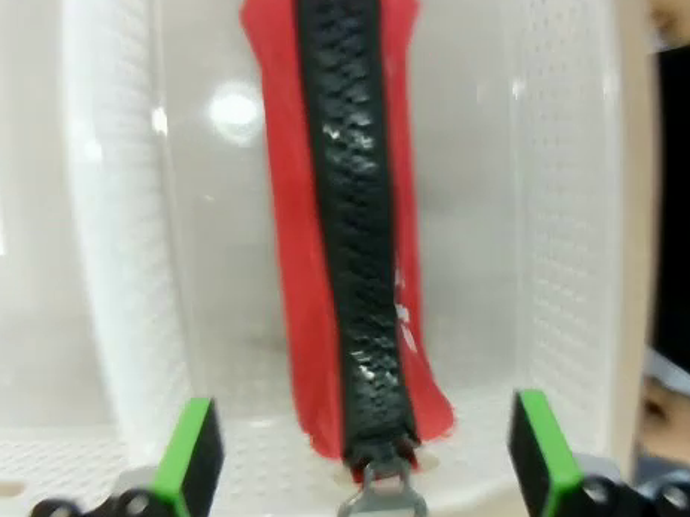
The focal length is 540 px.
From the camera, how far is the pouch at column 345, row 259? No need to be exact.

Roughly 17 cm.

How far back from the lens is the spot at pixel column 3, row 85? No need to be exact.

Roughly 24 cm.

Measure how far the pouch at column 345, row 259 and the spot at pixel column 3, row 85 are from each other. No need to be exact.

Roughly 22 cm.

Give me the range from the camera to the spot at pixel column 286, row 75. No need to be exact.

Roughly 18 cm.

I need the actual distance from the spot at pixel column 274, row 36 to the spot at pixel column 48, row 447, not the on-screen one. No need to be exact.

Roughly 26 cm.

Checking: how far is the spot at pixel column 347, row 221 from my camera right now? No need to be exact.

Roughly 17 cm.

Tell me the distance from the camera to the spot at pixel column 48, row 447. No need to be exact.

Roughly 27 cm.

